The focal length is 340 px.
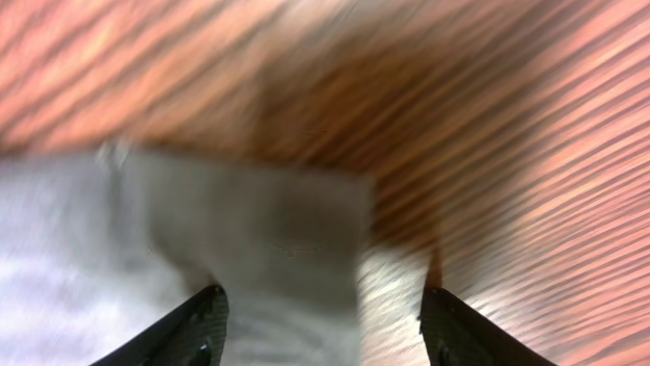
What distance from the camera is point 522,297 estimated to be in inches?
3.66

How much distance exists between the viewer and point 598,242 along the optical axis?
0.085m

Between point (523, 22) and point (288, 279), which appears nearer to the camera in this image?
point (523, 22)

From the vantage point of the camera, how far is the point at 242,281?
0.099 metres

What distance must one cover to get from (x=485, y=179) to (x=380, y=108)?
3.1 centimetres

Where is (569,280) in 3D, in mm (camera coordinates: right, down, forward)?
(66, 26, 90)

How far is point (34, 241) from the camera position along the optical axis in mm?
101

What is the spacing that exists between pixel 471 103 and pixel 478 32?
0.015 meters

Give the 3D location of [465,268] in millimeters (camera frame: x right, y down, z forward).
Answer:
(38, 23, 91)

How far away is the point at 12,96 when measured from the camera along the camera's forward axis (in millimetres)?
85

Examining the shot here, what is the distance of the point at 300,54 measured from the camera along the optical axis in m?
0.075

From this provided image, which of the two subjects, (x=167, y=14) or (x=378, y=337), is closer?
(x=167, y=14)

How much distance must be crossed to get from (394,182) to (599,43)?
51 millimetres

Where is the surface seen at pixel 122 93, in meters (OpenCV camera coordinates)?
(-0.050, -0.022, 0.082)

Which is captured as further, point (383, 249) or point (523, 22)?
point (383, 249)

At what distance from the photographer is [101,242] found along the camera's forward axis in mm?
99

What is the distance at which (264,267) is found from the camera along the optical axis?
9.7 centimetres

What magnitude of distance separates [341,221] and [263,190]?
0.022m

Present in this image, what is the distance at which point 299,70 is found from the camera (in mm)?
76

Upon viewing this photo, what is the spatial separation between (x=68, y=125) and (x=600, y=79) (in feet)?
0.415

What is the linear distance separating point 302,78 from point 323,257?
0.157 feet
